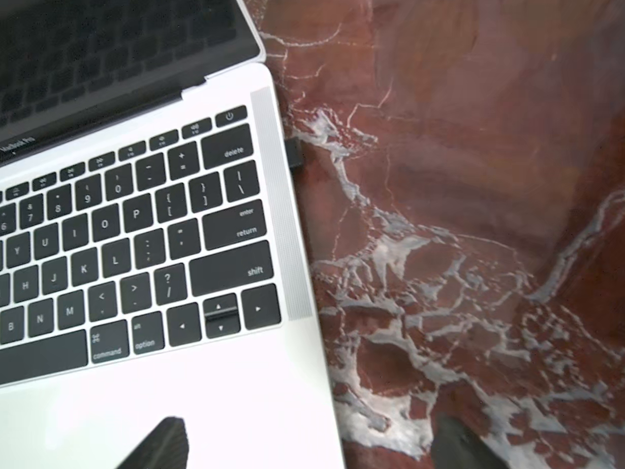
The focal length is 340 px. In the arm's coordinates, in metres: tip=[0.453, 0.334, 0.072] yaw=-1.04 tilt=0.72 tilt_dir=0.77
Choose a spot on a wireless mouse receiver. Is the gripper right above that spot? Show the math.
Wireless mouse receiver: pixel (294, 152)
Spot straight below the gripper: (333, 402)
Offset right in the image ≈ -0.018 m
Offset up in the image ≈ 0.102 m
Image right, in the arm's axes = (cos(yaw), sin(yaw)) = (cos(-1.04), sin(-1.04)) = (0.506, -0.862)
Image up, in the arm's axes = (-sin(yaw), cos(yaw)) = (0.862, 0.506)
Move = offset right × image right + offset up × image up = -0.018 × (0.506, -0.862) + 0.102 × (0.862, 0.506) = (0.079, 0.067) m
Goal = tip + move = (0.453, 0.334) + (0.079, 0.067) = (0.532, 0.401) m
Distance to move = √(0.079² + 0.067²) = 0.104 m
Lined up (within 0.02 m)? 0.104 ≥ 0.02, so no
